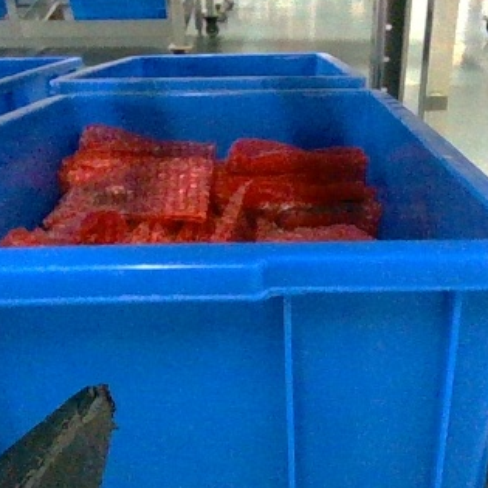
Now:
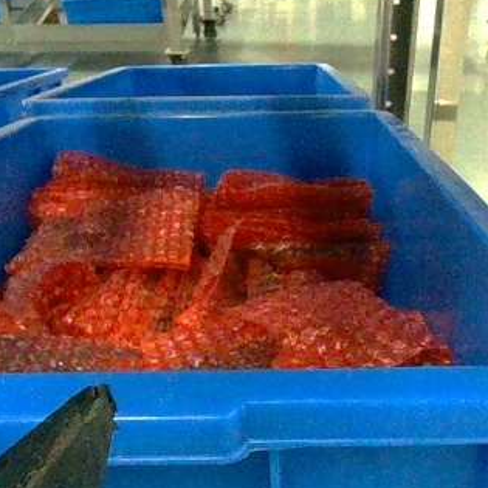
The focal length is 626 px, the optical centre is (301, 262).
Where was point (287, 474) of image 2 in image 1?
[296, 319]
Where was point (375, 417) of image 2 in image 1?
[361, 271]
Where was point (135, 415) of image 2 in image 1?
[181, 265]
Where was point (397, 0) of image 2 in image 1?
out of view
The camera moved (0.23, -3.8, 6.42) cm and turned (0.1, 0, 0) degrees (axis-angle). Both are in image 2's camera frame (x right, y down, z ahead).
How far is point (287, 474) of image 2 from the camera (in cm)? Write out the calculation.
In image 1: (296, 319)
Lens distortion: small
With the camera's turn undone = (296, 319) rotated by (-0.1, 0, 0) degrees = (296, 320)
Shift in y = 320 - 474 = -154 px
Pixels from centre = 320 - 262 = 58 px
Depth = (focal length * move down - pixels from centre * move ahead) / shift = (626 * (-3.8) - 58 * 6.42) / (-154) = (-2378.8 - 372.36) / (-154) = -2751.16 / (-154) = 17.9 cm
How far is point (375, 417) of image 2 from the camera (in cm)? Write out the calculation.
In image 1: (361, 271)
Lens distortion: small
With the camera's turn undone = (361, 271) rotated by (-0.1, 0, 0) degrees = (361, 272)
Shift in y = 272 - 417 = -145 px
Pixels from centre = 272 - 262 = 10 px
Depth = (focal length * move down - pixels from centre * move ahead) / shift = (626 * (-3.8) - 10 * 6.42) / (-145) = (-2378.8 - 64.2) / (-145) = -2443 / (-145) = 16.8 cm
